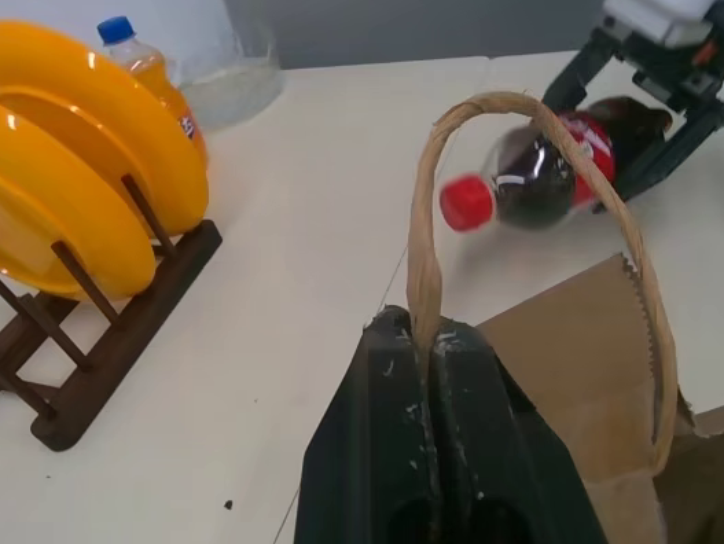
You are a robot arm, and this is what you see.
[INFO] point x=32, y=186 distance from lens: 29.4 cm
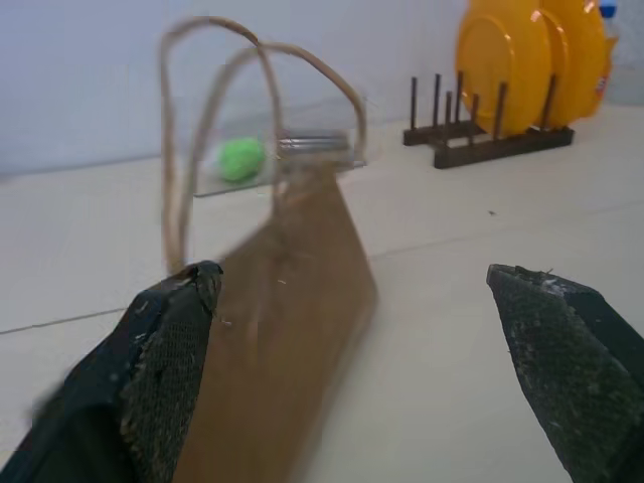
[INFO] point x=545, y=99 distance from lens: 49.6 cm
